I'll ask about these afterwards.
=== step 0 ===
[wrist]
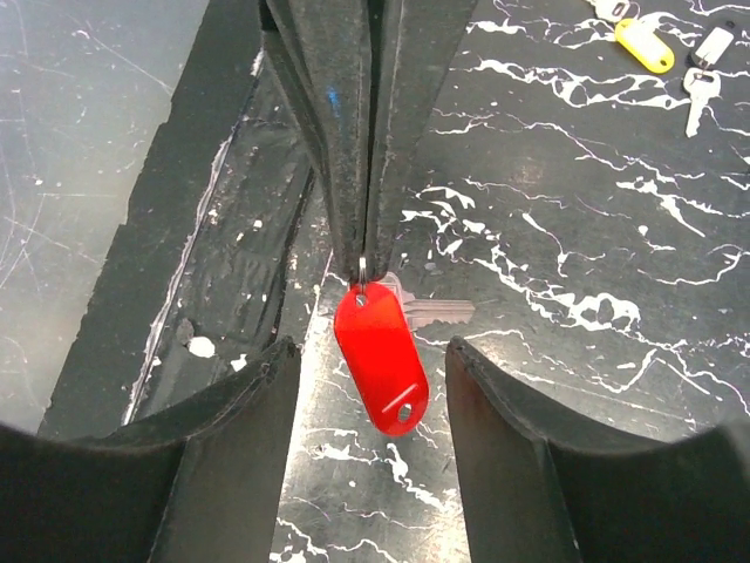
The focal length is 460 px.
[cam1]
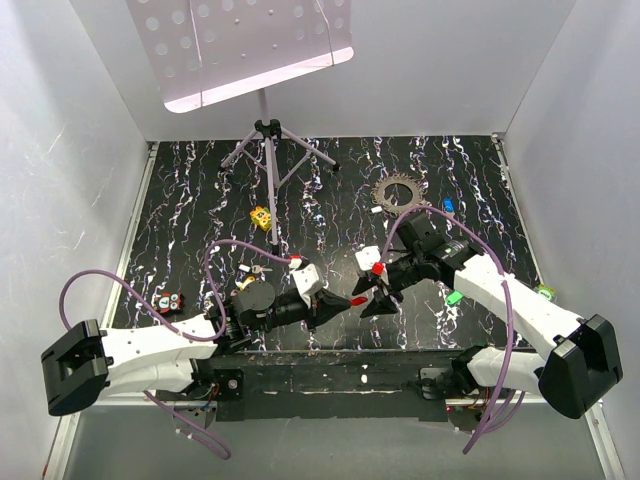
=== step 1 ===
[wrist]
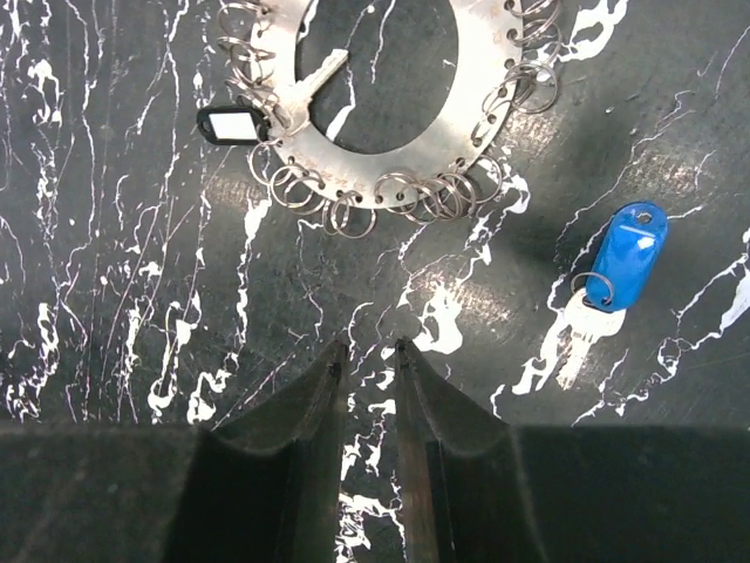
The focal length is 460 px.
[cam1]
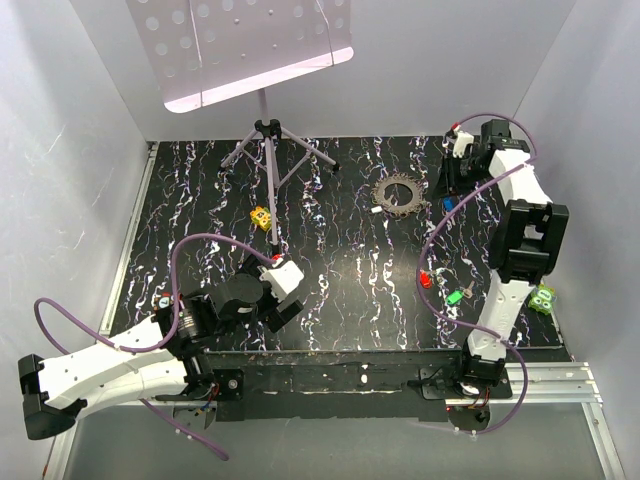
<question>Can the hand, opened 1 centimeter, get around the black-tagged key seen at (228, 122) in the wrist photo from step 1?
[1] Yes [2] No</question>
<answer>[2]</answer>
